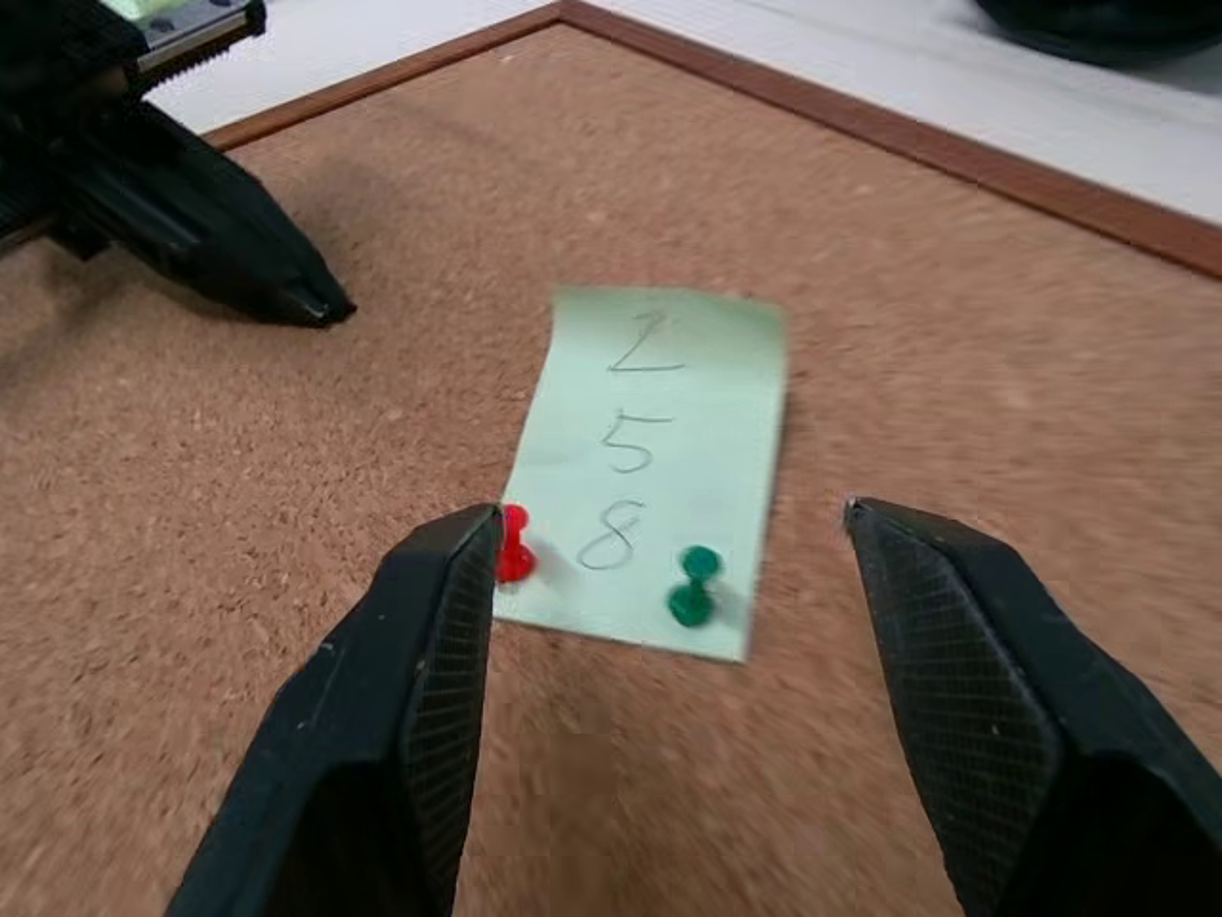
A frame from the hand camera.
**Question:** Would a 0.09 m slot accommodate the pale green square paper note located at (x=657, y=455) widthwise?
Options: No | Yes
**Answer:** Yes

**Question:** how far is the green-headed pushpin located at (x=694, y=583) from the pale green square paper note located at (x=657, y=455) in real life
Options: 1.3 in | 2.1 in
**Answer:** 1.3 in

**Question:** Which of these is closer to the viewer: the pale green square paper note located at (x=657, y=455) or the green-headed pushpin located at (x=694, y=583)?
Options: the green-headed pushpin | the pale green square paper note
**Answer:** the green-headed pushpin

